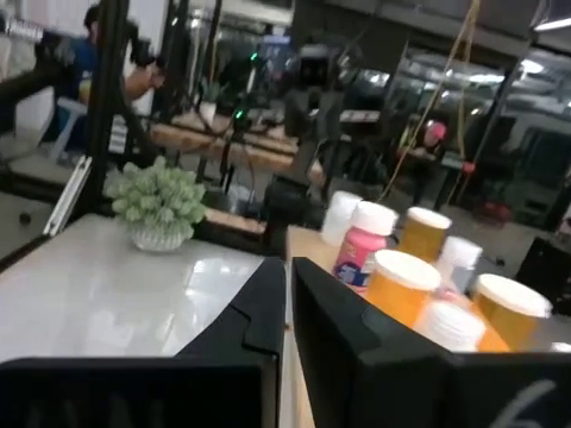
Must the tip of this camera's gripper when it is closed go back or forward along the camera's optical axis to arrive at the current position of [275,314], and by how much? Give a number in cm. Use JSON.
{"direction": "back", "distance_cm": 3.8}

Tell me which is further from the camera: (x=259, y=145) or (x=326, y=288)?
(x=259, y=145)

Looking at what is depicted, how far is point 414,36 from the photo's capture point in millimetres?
4139

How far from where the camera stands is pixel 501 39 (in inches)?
163.13

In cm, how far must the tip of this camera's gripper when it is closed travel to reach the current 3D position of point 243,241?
63.0

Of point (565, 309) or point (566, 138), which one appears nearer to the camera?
point (565, 309)

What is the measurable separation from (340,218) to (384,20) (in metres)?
4.29

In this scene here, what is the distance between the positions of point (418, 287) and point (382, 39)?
443.6 cm

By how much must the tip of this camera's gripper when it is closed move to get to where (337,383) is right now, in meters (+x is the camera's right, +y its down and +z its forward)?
(0.007, 0.013, -0.039)

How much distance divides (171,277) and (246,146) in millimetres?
1253

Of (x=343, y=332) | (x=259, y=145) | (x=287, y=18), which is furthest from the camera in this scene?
(x=287, y=18)

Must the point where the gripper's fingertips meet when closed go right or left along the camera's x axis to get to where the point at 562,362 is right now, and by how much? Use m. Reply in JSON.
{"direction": "right", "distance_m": 0.023}

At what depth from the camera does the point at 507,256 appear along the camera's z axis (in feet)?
12.74

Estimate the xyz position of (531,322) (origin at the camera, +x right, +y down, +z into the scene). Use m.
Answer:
(0.164, 0.073, 0.268)

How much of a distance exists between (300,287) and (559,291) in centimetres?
365.2

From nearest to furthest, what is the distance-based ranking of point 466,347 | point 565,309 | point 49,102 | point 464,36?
1. point 466,347
2. point 49,102
3. point 565,309
4. point 464,36

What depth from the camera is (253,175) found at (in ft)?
5.74

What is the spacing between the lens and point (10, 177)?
71.0 cm

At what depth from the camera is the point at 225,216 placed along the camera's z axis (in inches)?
32.77

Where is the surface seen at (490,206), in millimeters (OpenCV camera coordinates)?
(2396, -92, 4667)

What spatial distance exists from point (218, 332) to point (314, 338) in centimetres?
2.6

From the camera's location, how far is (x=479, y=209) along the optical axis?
4.69 m

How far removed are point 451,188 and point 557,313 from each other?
164.7 centimetres

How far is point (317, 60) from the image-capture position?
0.48 metres

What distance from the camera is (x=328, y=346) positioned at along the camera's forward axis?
7.4 cm

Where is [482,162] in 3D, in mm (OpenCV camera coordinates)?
(2233, -591, 4526)

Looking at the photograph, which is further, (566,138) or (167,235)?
(566,138)
